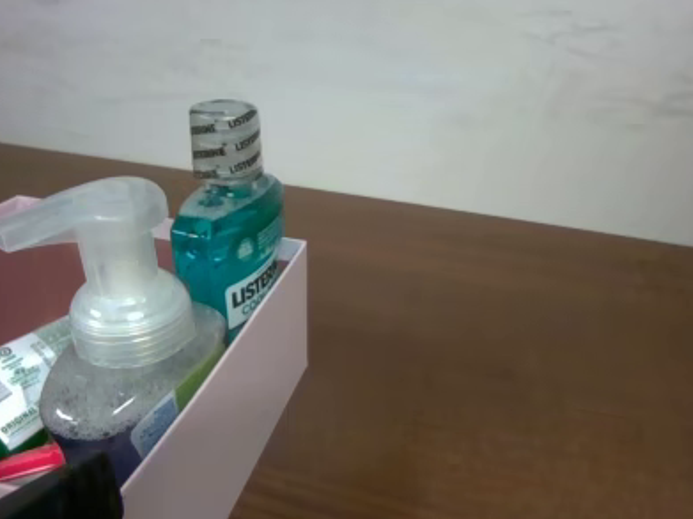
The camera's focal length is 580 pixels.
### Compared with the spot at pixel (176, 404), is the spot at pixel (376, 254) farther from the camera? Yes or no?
yes

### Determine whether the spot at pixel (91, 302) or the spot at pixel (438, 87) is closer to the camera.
spot at pixel (91, 302)

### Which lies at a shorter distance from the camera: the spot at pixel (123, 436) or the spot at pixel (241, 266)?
spot at pixel (123, 436)

